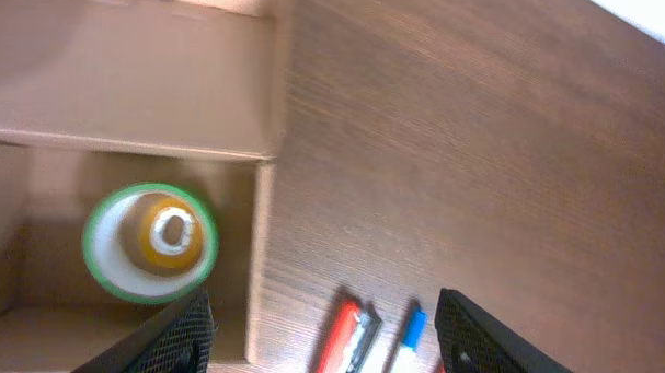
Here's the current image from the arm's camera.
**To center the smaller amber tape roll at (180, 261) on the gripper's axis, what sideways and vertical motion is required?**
Left 5.0 inches / down 4.8 inches.

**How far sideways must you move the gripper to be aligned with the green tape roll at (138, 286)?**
Left 5.7 inches.

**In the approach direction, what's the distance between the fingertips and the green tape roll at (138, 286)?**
5.4 inches.

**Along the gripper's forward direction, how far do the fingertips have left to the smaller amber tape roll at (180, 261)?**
6.8 inches.

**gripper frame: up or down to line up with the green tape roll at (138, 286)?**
Down.

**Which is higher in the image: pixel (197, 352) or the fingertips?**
The fingertips.

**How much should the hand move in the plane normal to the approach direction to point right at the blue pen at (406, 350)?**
Right 3.0 inches / down 9.0 inches.

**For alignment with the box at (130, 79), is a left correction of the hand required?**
Yep.

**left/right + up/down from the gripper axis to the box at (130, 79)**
Left 5.0 inches / up 1.3 inches.

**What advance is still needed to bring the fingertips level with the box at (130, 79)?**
6.4 inches.

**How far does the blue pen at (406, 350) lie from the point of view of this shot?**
13.6 inches.

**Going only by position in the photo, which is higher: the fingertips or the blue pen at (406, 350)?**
The fingertips.

